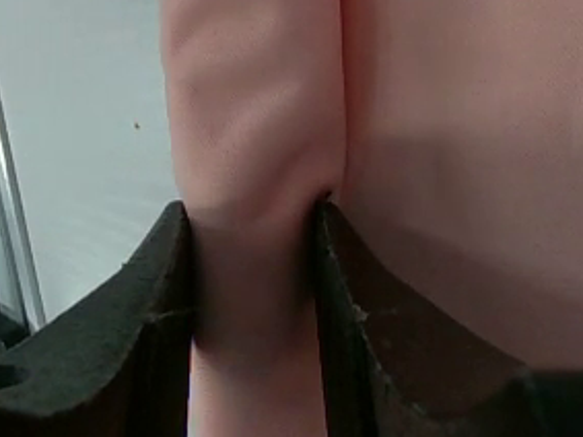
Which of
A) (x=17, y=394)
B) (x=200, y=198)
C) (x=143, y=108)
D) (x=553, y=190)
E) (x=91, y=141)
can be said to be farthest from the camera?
(x=91, y=141)

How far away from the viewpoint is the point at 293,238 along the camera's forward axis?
139 millimetres

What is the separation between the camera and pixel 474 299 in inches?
5.20

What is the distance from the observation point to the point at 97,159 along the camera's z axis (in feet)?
0.737

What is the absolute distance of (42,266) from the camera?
0.281 metres

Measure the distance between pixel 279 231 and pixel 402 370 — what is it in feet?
0.175

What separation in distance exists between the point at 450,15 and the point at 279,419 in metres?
0.077

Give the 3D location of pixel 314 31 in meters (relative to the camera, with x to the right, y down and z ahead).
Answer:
(0.004, -0.030, 0.126)

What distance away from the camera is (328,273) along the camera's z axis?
0.127 meters

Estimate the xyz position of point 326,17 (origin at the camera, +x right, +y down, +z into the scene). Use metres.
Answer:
(0.006, -0.032, 0.127)

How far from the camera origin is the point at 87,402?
0.076 metres

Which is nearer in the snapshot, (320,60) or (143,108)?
(320,60)

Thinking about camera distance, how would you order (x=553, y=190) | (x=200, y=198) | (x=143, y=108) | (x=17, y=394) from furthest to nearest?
(x=143, y=108) > (x=200, y=198) > (x=553, y=190) > (x=17, y=394)

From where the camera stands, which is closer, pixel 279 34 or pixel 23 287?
pixel 279 34

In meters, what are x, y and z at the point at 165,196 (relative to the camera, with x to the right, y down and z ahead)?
(-0.031, -0.006, 0.201)

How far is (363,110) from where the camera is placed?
0.453ft

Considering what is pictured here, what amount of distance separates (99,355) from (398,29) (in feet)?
0.227

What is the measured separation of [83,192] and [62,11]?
0.178 feet

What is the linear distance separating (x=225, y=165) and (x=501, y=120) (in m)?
0.044

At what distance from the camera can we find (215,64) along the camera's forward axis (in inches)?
5.01

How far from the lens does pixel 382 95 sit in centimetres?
13.4

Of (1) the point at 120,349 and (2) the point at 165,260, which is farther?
(2) the point at 165,260
